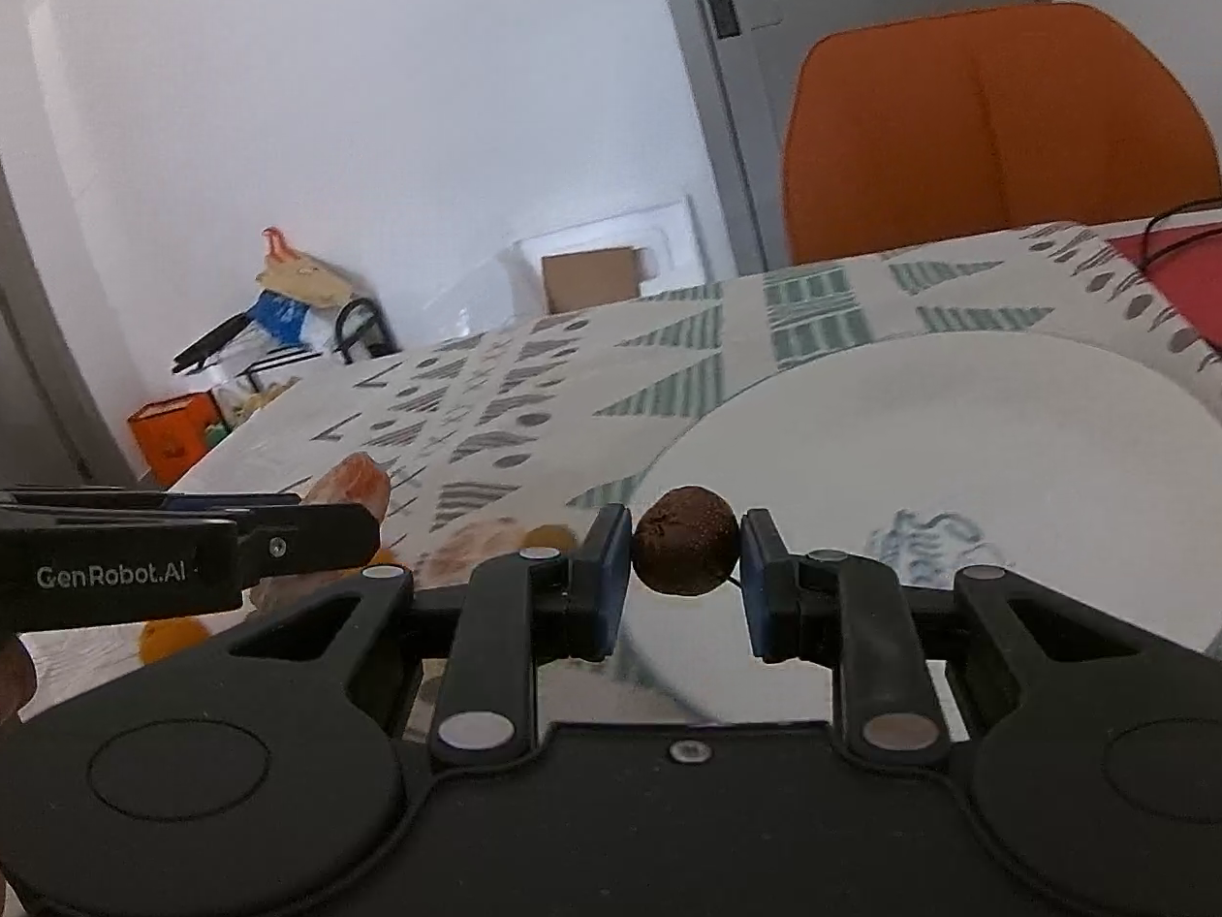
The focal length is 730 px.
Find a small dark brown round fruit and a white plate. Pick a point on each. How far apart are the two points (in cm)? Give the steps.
Small dark brown round fruit: at (688, 538), depth ≈ 12.5 cm
White plate: at (1065, 463), depth ≈ 24.1 cm
Gap across the image ≈ 14.0 cm
Depth gap = 24.1 − 12.5 = 11.6 cm
Distance = √(gap across the image² + depth gap²) = √(14.0² + 11.6²) = 18.2 cm
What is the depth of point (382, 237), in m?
1.865
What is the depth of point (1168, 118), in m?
0.605
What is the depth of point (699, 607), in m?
0.223
